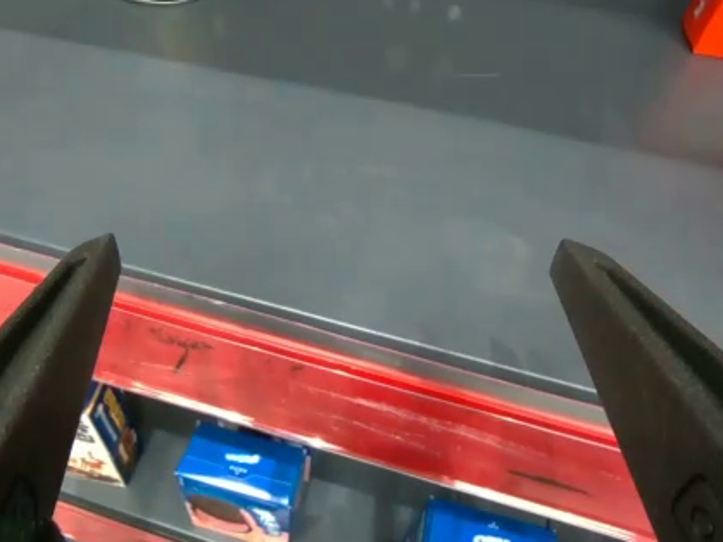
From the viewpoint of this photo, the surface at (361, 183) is 9.3in away.
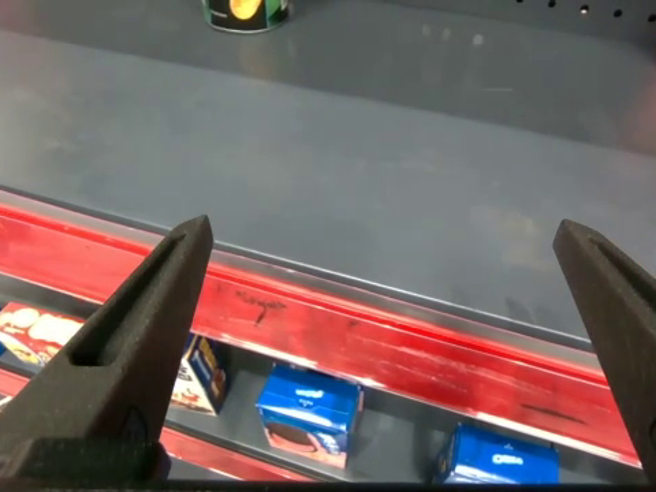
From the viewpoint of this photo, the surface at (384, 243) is 8.0in away.
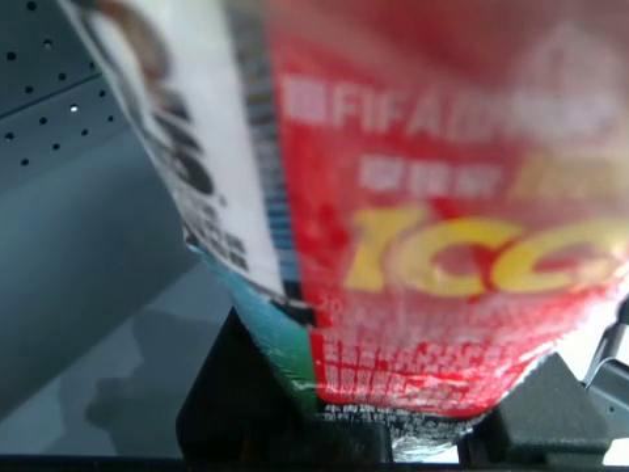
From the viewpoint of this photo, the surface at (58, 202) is 13.0in away.
